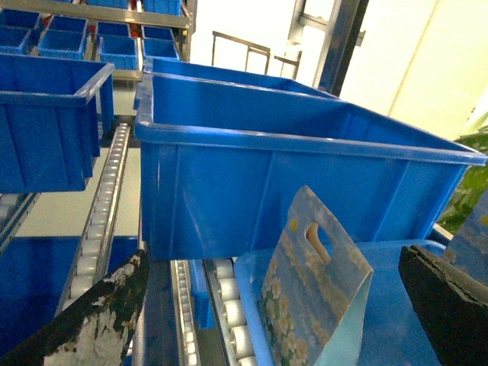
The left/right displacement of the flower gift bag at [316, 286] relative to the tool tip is 0.043 meters to the right.
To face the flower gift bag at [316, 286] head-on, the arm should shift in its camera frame down.
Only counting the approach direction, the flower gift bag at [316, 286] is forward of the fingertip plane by 0.099 meters.
